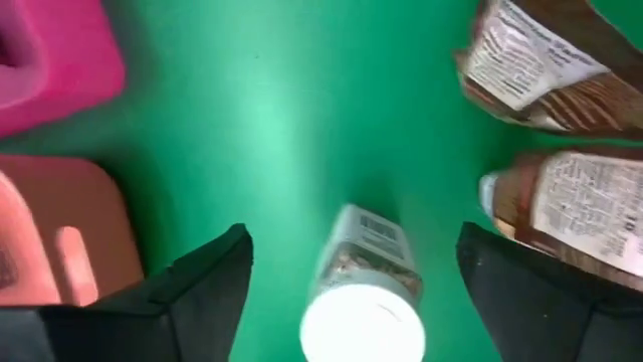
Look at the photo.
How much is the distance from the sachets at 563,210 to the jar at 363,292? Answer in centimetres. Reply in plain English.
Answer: From the sachets at 563,210 to the jar at 363,292 it is 10.4 centimetres.
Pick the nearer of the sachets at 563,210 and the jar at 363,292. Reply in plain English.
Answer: Comparing the sachets at 563,210 with the jar at 363,292, the nearer to the camera is the jar.
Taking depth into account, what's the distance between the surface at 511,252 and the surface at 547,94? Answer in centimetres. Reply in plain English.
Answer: In the real scene, the surface at 511,252 and the surface at 547,94 are separated by 8.0 centimetres, point to point.
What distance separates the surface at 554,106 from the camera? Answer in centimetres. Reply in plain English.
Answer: The surface at 554,106 is at a depth of 13.0 centimetres.
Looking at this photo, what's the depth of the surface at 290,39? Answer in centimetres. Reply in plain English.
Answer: The z-distance from the camera to the surface at 290,39 is 20.6 centimetres.
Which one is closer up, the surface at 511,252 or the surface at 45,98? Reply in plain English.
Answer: Out of the surface at 511,252 and the surface at 45,98, closest to the camera is the surface at 511,252.
